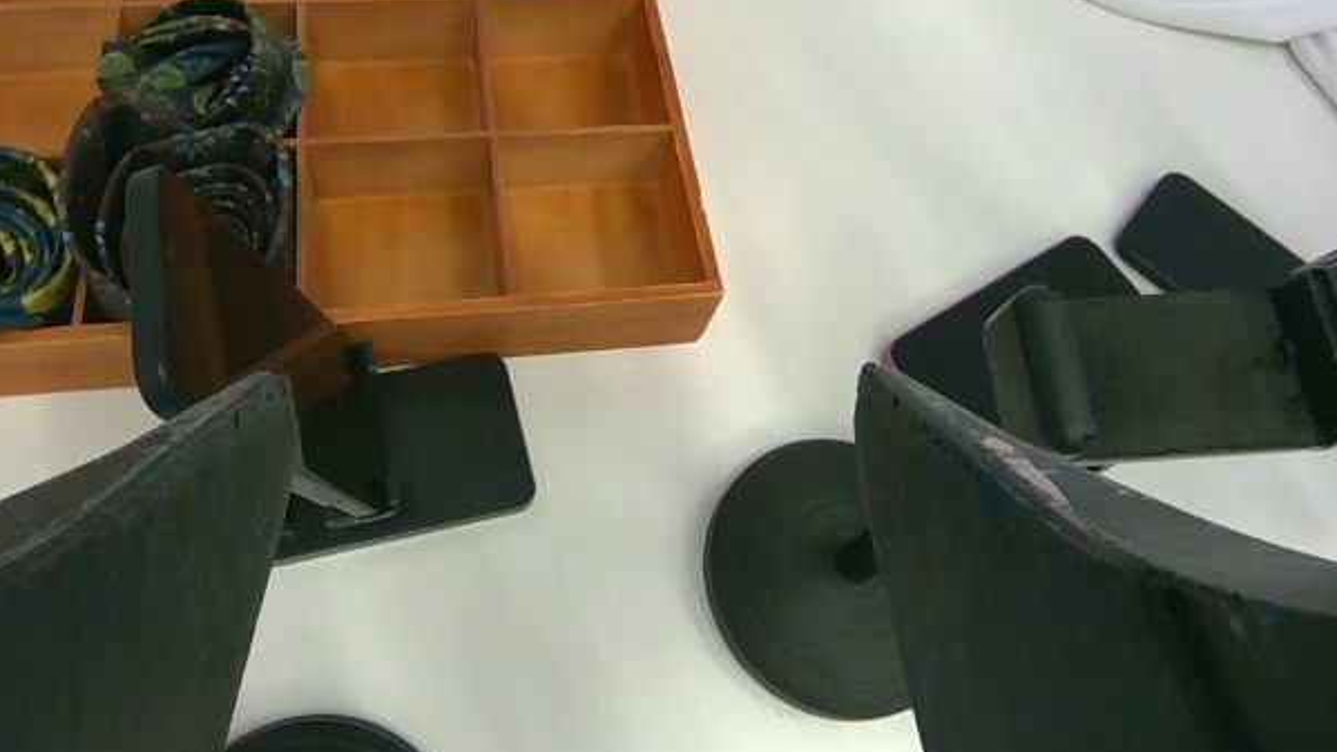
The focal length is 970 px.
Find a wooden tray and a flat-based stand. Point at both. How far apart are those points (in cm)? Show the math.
Wooden tray: at (507, 239), depth ~ 41.4 cm
Flat-based stand: at (795, 585), depth ~ 38.2 cm
Offset across the image ~ 18.1 cm
Depth offset = 41.4 - 38.2 = 3.2 cm
Straight-line distance = sqrt(offset across the image**2 + depth offset**2) = sqrt(18.1**2 + 3.2**2) = 18.4 cm
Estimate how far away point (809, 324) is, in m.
0.46
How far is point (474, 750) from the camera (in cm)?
35.5
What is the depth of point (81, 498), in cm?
9.4
